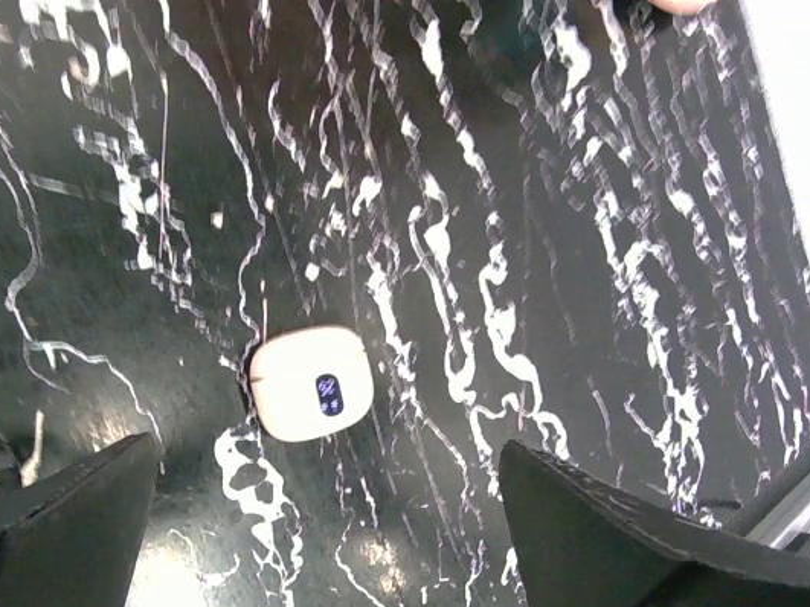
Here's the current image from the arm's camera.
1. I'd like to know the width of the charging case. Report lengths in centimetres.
5.3
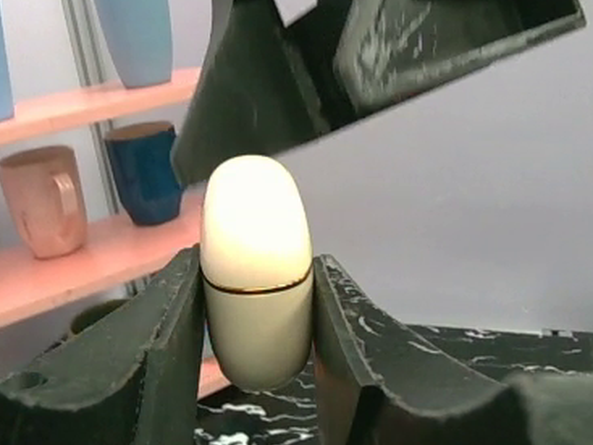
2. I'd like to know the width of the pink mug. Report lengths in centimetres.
8.0
